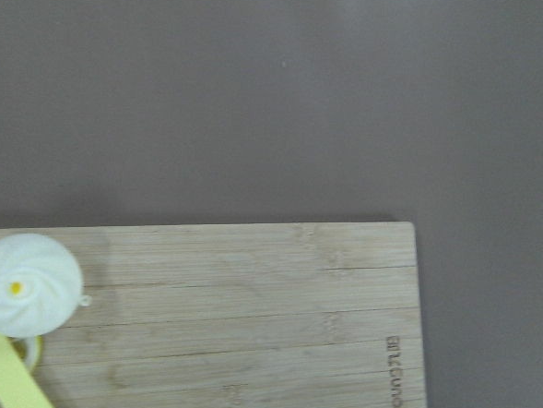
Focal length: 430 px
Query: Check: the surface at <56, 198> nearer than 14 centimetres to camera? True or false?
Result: false
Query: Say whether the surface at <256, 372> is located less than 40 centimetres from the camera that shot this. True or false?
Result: true
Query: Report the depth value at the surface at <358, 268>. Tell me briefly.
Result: Close to 31.3 centimetres.
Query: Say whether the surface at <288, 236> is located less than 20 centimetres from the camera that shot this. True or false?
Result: false
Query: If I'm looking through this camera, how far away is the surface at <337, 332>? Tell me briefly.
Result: 30.6 centimetres from the camera.
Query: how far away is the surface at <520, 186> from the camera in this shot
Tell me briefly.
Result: Looks like 35.9 centimetres.
